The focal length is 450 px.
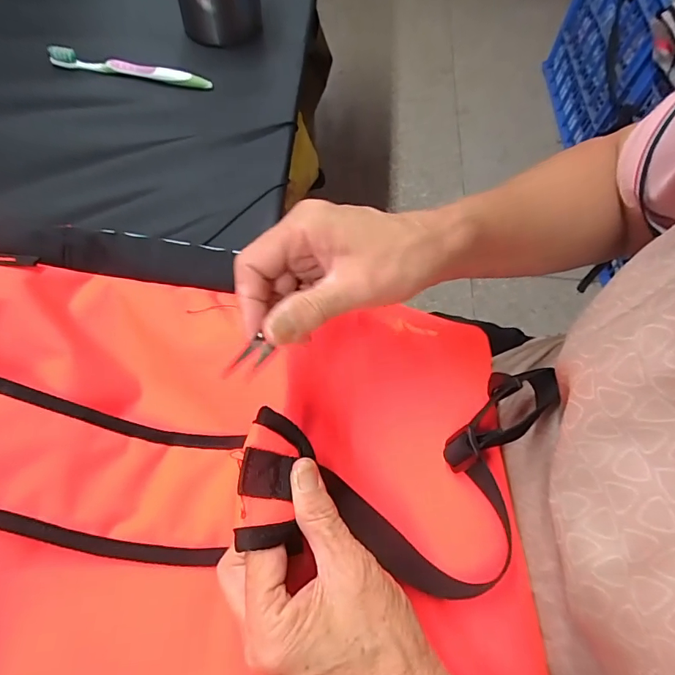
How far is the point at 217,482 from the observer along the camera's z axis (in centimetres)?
29.2

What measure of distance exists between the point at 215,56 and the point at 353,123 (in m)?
1.101

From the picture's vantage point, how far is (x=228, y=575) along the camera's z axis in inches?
9.24

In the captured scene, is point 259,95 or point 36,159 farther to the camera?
point 259,95

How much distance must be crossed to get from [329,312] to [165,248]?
0.194 m

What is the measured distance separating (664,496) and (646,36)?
1560 millimetres

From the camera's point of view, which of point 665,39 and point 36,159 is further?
point 665,39

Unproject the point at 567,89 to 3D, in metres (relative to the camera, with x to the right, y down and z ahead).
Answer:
(0.825, -0.898, 1.667)

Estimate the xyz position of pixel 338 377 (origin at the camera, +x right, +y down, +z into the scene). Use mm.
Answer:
(-1, 28, 313)

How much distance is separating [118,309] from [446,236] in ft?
0.780

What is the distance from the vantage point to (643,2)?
1322mm

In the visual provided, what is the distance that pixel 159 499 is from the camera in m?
0.281

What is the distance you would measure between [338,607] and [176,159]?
1.358 ft

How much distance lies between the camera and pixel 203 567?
266 mm

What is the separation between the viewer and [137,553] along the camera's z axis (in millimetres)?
264

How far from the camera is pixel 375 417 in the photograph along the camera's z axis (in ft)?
1.028

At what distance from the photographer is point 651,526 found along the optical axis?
0.634 ft

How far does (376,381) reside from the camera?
1.045 feet

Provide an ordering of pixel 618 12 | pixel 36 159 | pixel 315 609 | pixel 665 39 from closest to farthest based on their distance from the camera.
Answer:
pixel 315 609, pixel 36 159, pixel 665 39, pixel 618 12

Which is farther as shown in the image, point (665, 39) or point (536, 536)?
point (665, 39)

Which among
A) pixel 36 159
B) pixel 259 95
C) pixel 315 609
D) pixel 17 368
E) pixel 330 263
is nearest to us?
pixel 315 609

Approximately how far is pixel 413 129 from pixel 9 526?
65.47 inches

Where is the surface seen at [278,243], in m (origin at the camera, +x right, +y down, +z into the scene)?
(-0.033, -0.050, 0.235)
